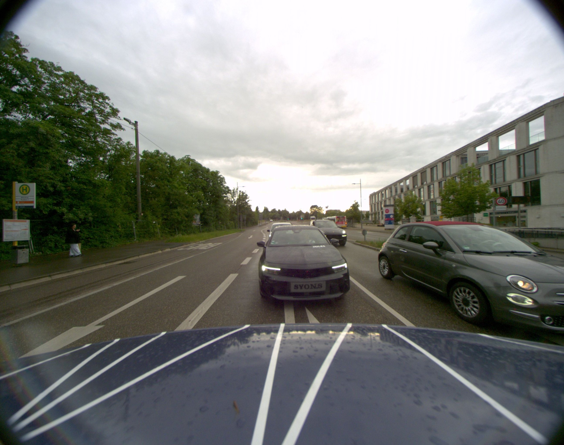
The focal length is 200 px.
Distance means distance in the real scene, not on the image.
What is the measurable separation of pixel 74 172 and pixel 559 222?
154 feet

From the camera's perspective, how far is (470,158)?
35.4 metres

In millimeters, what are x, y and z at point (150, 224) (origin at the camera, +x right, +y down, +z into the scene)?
(-13250, -21, 19839)

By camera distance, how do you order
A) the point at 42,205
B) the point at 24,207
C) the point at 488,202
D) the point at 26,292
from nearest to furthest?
1. the point at 26,292
2. the point at 24,207
3. the point at 42,205
4. the point at 488,202

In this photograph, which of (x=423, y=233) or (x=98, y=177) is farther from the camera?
(x=98, y=177)

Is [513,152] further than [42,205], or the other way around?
[513,152]

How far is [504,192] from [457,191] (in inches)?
1066

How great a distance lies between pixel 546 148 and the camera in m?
24.0

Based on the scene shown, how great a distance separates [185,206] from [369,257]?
23925mm

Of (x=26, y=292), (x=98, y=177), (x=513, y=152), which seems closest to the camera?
(x=26, y=292)

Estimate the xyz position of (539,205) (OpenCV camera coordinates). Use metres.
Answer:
(32.32, -2.48, 25.00)

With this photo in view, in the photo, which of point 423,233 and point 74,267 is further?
point 74,267

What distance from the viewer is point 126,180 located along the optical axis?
17556 mm

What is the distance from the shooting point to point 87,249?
13041 mm

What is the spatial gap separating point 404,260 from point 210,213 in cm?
3309

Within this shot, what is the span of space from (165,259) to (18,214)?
22.5 ft

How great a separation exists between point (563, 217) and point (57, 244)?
47.3 meters

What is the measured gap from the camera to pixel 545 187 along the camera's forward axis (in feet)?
79.3

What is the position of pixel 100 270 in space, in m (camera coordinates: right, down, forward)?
(-7.70, 1.93, 8.36)

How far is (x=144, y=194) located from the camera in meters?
23.0

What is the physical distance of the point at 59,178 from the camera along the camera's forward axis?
37.4ft

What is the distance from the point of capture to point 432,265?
3.55 metres

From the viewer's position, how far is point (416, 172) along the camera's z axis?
176ft
